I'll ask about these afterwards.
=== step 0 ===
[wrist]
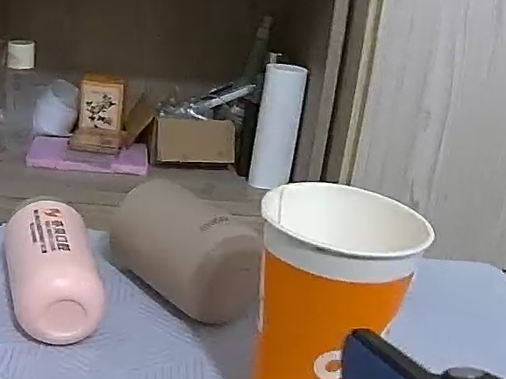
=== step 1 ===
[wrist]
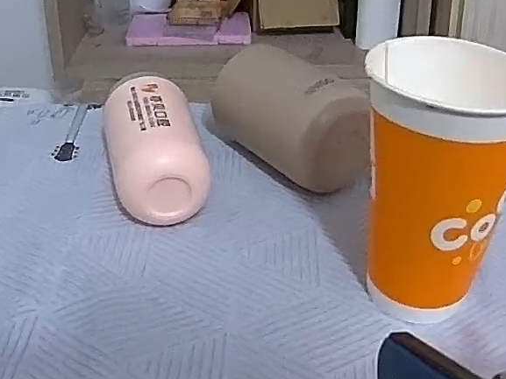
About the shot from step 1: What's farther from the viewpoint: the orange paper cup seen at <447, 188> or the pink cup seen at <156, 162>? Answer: The pink cup
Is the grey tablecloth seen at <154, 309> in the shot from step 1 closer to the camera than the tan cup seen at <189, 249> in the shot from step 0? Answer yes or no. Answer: Yes
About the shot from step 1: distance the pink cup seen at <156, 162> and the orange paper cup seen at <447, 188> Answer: 0.175 m
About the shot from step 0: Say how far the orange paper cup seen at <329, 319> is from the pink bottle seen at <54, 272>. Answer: 0.178 m
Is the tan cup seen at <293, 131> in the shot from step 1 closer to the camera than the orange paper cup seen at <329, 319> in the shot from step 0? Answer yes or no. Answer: No
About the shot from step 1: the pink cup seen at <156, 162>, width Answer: 0.059 m
